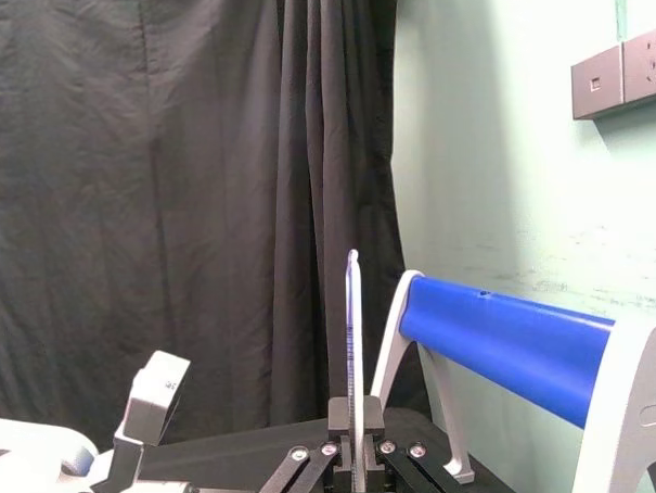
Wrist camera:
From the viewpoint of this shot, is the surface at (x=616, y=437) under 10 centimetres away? No.
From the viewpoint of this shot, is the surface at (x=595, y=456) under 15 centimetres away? No.
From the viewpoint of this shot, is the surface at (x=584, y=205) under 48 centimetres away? No.
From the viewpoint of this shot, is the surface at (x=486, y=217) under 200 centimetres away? Yes.
